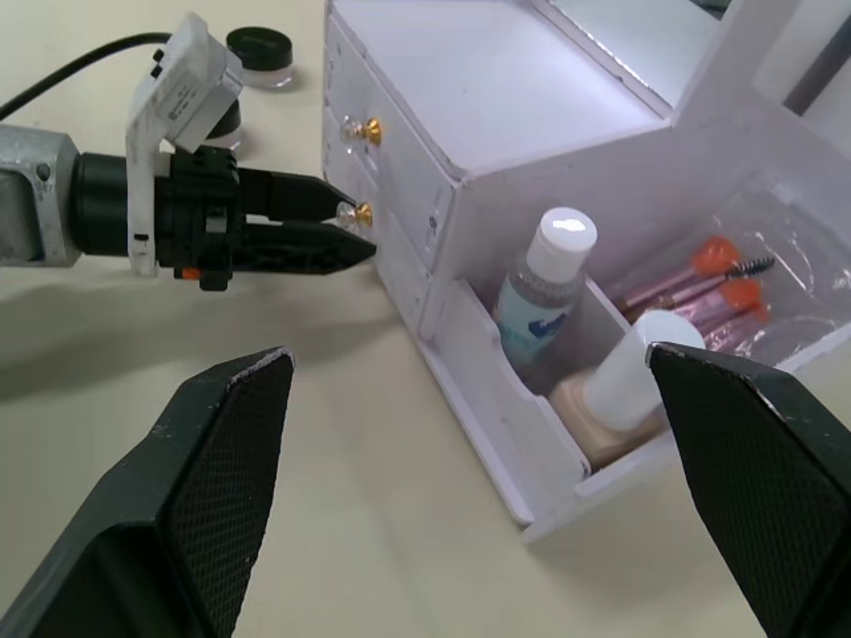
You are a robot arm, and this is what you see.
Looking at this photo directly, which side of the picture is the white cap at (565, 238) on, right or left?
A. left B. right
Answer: B
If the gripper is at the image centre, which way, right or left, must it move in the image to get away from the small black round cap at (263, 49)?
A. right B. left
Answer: A
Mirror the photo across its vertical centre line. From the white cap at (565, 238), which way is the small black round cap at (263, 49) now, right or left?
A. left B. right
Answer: B
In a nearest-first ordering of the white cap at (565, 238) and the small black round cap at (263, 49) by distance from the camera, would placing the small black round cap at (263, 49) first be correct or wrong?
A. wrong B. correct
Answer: A
